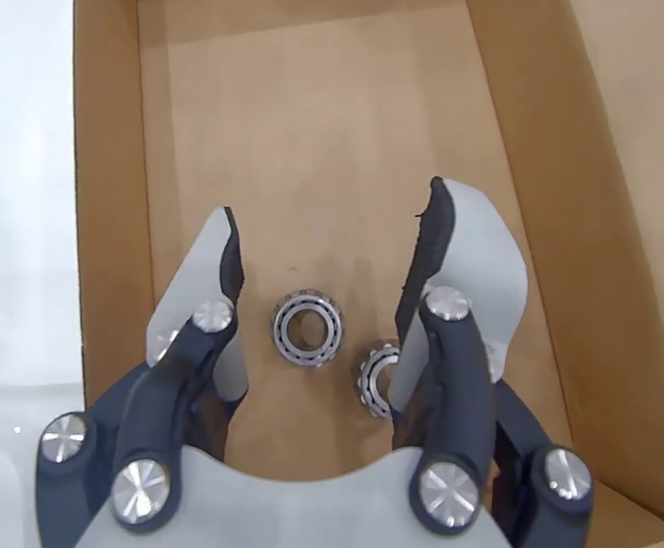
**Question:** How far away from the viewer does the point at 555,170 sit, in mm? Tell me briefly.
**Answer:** The depth of the point at 555,170 is 188 millimeters.

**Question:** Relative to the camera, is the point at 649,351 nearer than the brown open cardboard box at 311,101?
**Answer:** yes

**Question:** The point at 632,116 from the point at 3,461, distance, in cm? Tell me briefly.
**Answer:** The point at 632,116 and the point at 3,461 sit about 33.3 centimeters from each other.

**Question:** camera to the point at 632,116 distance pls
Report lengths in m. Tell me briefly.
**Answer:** The point at 632,116 is at a depth of 0.154 meters.

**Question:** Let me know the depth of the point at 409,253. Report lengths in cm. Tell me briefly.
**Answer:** The range from the camera to the point at 409,253 is 21.6 centimeters.

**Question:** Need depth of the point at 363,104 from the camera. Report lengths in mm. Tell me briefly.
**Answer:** In camera coordinates, the point at 363,104 has a depth of 219 millimeters.

